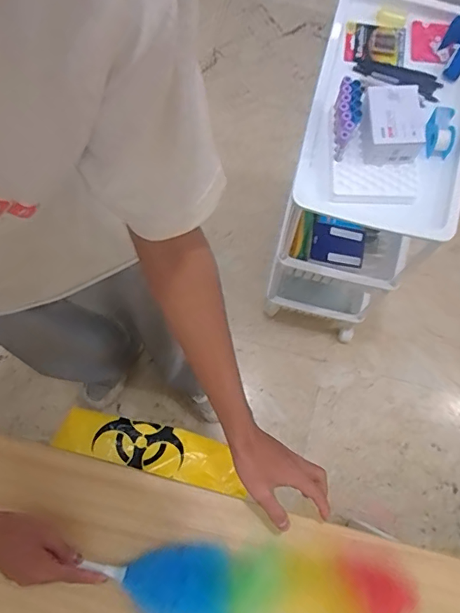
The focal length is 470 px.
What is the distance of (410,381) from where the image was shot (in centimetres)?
132.8

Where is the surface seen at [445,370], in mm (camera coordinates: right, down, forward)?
(627, 190, 1338)

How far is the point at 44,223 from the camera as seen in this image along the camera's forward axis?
528 mm

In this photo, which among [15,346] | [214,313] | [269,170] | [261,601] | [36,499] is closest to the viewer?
[214,313]

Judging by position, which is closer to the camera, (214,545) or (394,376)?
(214,545)

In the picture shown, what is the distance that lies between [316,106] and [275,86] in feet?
3.005

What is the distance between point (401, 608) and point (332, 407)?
0.810 m

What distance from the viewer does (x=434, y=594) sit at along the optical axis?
0.541 metres

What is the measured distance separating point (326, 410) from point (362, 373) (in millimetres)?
152

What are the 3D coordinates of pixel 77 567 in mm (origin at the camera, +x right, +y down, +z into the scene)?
(-179, 308, 531)

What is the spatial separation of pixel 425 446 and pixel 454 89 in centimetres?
89.2

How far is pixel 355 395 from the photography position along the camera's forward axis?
1.309 m

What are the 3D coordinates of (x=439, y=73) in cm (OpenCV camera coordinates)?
(36.0, -39.4, 84.4)

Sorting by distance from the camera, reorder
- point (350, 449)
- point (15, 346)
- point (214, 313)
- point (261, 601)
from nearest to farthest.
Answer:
1. point (214, 313)
2. point (261, 601)
3. point (15, 346)
4. point (350, 449)

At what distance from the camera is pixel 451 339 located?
1.359 meters

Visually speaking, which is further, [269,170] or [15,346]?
[269,170]

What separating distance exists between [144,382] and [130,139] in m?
1.096

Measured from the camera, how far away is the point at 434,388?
4.349 feet

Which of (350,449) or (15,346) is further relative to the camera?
(350,449)

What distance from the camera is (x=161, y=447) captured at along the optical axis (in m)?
0.897

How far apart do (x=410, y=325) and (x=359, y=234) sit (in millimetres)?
478

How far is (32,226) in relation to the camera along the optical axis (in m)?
0.525

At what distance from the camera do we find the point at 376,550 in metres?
0.548
